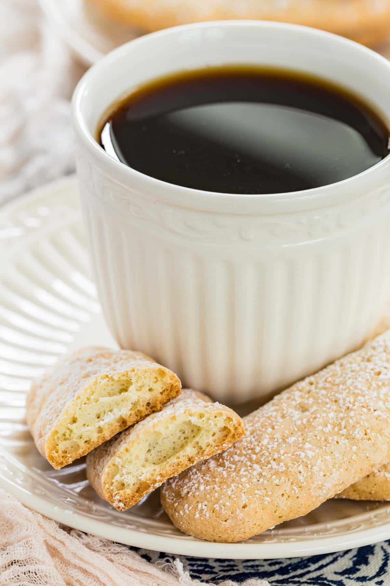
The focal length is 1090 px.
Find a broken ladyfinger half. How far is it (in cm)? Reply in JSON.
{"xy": [161, 448], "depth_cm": 26.5}
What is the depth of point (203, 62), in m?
0.33
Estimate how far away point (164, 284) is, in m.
0.28
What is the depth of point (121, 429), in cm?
27.0
